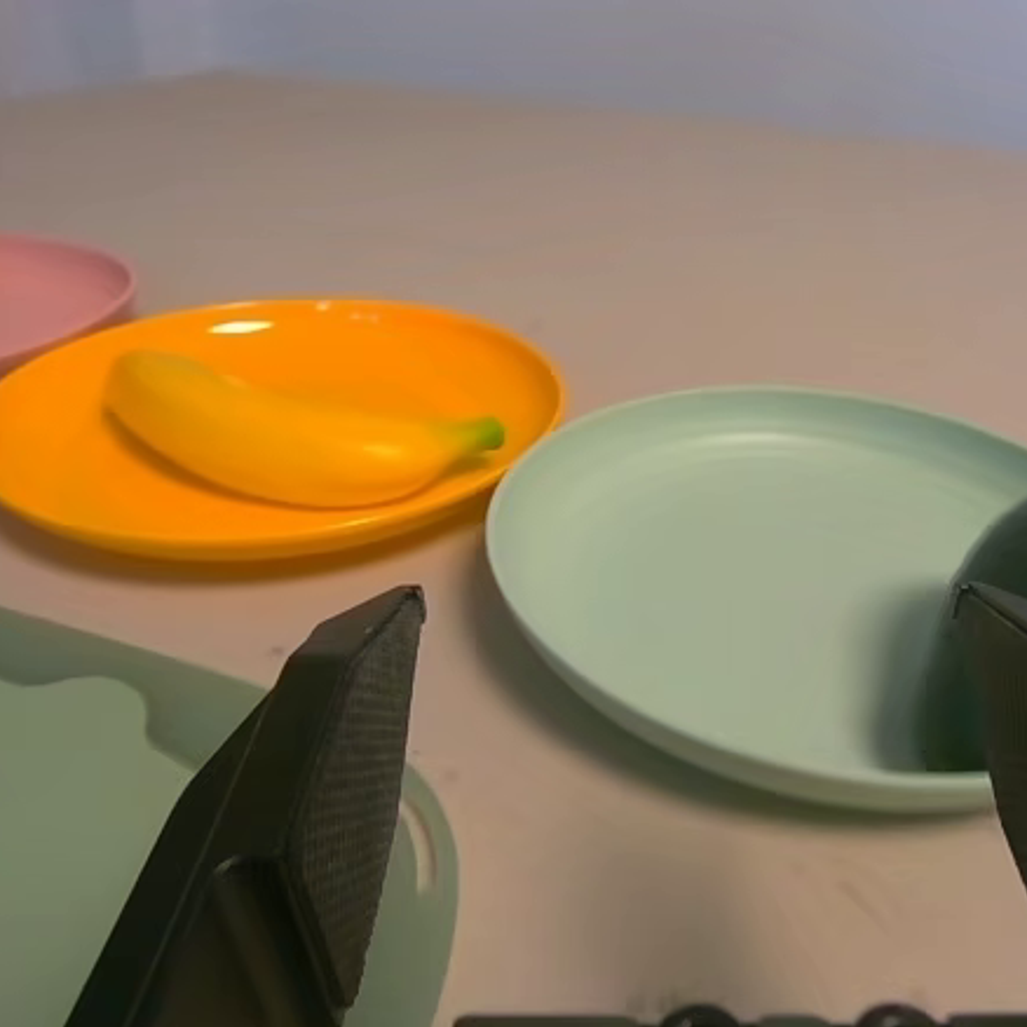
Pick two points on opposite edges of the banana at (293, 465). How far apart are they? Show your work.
Actual span ≈ 3.3 cm
Edges: (286, 503), (307, 399)
Apparent span = √((307 - 286)² + (503 - 399)²) = 106 px
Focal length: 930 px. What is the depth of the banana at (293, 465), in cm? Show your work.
Depth = focal length · actual span / apparent span = 930 · 3.3 / 106 = 29.0 cm
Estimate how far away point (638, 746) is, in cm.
22.7
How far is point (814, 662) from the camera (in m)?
0.253
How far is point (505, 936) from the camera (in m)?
0.182
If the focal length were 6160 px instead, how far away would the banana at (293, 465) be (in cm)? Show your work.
Depth = focal length · actual span / apparent span = 6160 · 3.3 / 106 = 191.8 cm
